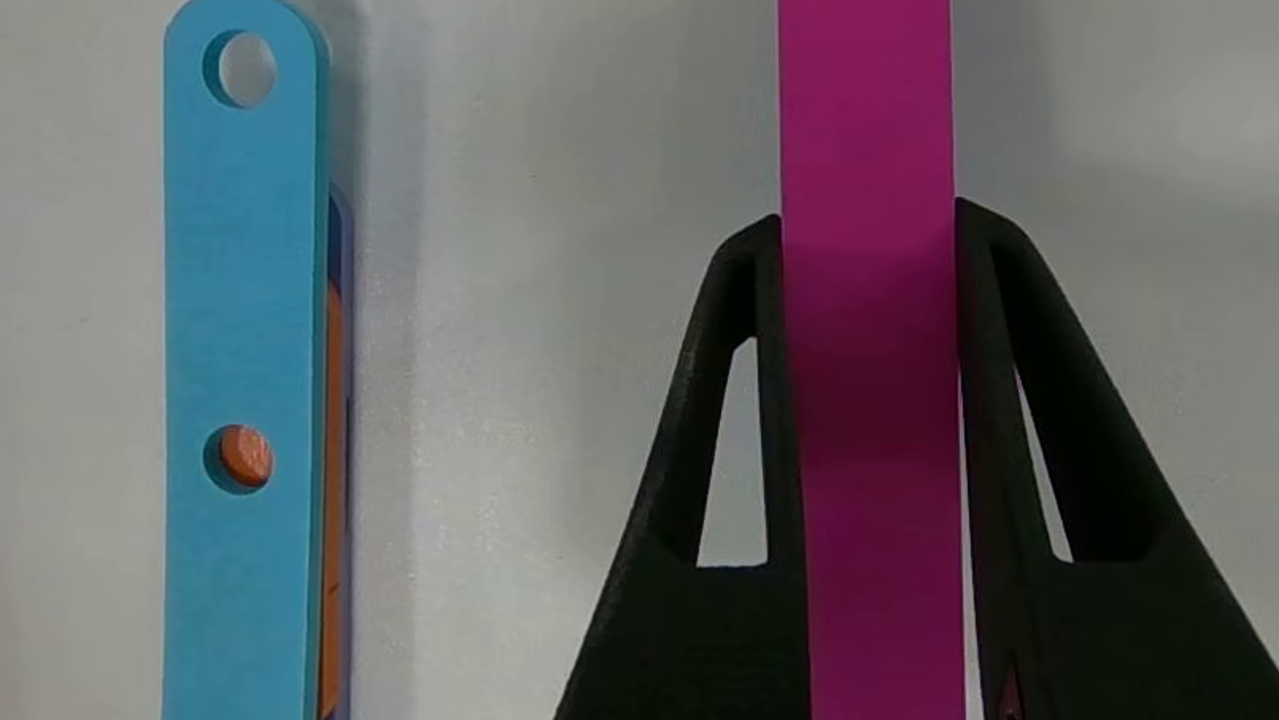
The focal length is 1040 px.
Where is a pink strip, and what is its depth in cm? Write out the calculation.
Location: (865, 24)
Edge pixels: (783, 262), (956, 257)
Size in the image = √((956 - 783)² + (262 - 257)²) = 173 px
Physical size ≈ 2.0 cm
Distance = focal length · physical size / size in the image = 1040 · 2.0 / 173 = 12.0 cm
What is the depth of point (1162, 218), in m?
0.133
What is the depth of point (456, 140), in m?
0.139
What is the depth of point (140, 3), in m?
0.140
